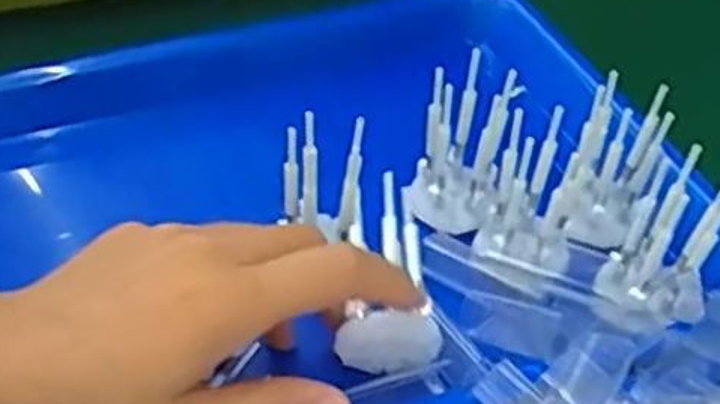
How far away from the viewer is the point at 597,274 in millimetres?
397

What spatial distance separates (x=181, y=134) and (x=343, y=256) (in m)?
0.199

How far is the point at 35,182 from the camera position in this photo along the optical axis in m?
0.452

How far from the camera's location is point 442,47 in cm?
52.0

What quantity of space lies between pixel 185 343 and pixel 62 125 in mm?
205

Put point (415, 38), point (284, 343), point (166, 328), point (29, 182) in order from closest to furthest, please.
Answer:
point (166, 328) → point (284, 343) → point (29, 182) → point (415, 38)

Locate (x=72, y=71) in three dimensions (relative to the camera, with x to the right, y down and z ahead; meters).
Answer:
(-0.136, -0.062, 0.439)

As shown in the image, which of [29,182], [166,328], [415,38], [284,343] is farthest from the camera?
[415,38]

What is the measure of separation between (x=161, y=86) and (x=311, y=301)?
199 mm

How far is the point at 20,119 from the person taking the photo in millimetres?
430

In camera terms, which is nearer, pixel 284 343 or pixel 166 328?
pixel 166 328

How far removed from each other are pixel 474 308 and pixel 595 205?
7.0cm

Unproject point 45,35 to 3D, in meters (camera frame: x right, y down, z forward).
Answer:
(-0.178, -0.095, 0.526)

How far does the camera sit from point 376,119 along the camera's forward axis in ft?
1.725

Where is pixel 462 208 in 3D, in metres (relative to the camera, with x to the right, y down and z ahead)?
(0.045, 0.003, 0.423)

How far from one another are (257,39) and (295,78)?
1.12 inches

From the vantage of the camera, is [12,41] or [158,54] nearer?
[158,54]

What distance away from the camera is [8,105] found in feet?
1.393

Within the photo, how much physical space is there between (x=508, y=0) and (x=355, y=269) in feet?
0.890

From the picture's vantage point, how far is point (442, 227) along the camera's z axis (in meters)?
0.419

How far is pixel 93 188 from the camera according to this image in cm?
46.7

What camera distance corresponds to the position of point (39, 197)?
0.456 m

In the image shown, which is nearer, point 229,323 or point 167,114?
point 229,323
